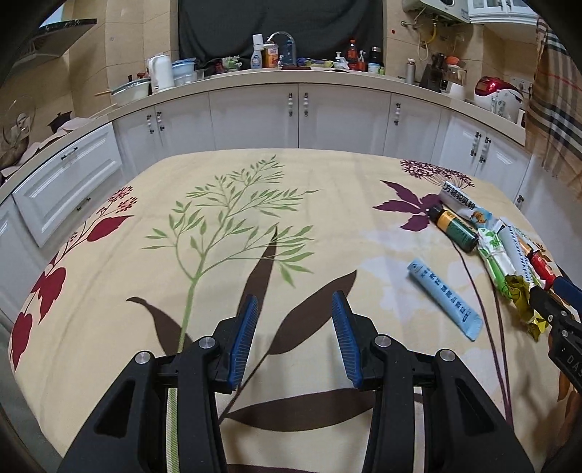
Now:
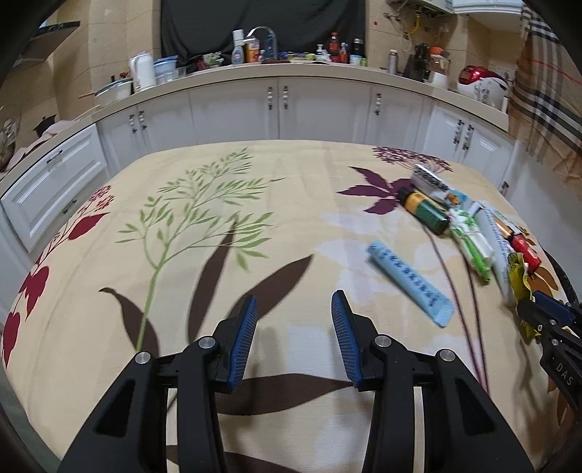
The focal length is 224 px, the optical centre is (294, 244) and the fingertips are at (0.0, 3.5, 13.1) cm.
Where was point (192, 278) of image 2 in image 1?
[235, 292]
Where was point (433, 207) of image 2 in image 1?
[463, 226]
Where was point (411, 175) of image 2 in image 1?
[439, 192]
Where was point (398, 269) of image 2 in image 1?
[437, 287]
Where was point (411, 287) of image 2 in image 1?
[448, 304]
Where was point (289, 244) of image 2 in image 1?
[332, 259]
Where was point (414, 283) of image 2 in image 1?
[450, 300]
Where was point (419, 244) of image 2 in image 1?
[450, 262]
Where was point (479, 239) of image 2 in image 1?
[503, 259]
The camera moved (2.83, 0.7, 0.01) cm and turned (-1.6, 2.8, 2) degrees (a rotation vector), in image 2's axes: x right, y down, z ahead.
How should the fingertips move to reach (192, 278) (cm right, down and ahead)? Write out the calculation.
Same point in image 1: (235, 292)
Lens distortion: too large to triangulate
Depth by eye ~ 16.1 cm
Right of the camera ~ -8.0 cm
Down from the camera ~ 2.7 cm
Offset = (right, down, depth) - fingertips = (-8.0, 2.7, 16.1) - (0.0, 3.5, 13.1) = (-8.0, -0.8, 3.0) cm
Between the fingers? no
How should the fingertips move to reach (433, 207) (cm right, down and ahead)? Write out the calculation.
Same point in image 1: (463, 226)
Lens distortion: too large to triangulate
Depth by eye ~ 19.8 cm
Right of the camera ~ 14.6 cm
Down from the camera ~ -3.8 cm
Offset = (right, down, depth) - fingertips = (14.6, -3.8, 19.8) - (0.0, 3.5, 13.1) = (14.6, -7.3, 6.7) cm
Between the fingers? no
